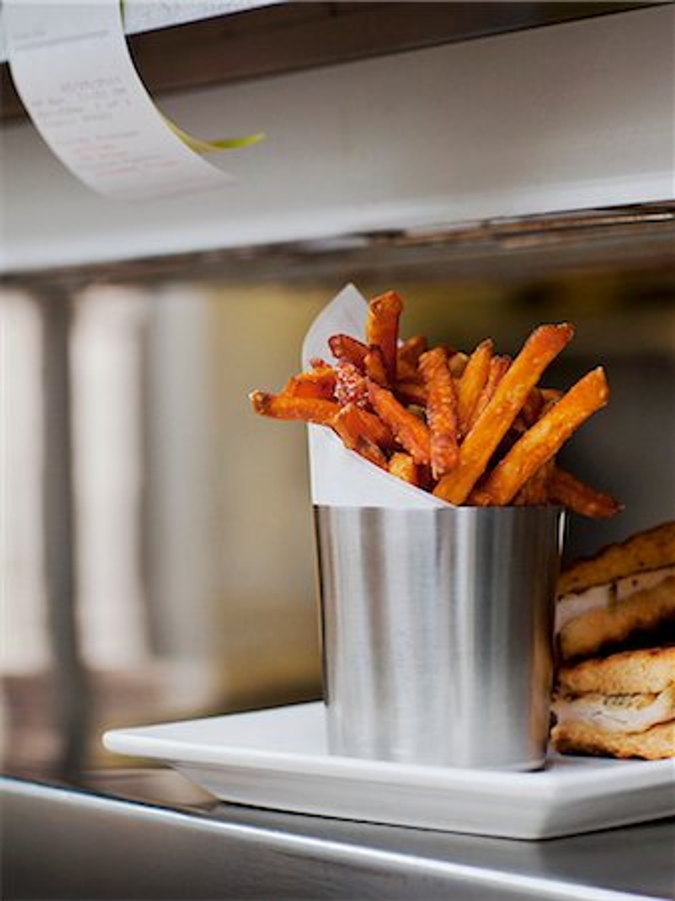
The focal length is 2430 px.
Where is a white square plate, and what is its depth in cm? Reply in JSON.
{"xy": [397, 787], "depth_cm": 82.6}
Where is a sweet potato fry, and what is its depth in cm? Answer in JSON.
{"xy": [501, 411], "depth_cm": 83.0}
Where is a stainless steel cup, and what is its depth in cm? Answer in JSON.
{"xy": [439, 633], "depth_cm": 83.7}
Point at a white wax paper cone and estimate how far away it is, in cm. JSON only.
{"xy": [329, 449], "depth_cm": 86.1}
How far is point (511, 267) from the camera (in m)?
1.046
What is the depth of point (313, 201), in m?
1.096
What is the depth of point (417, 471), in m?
0.839
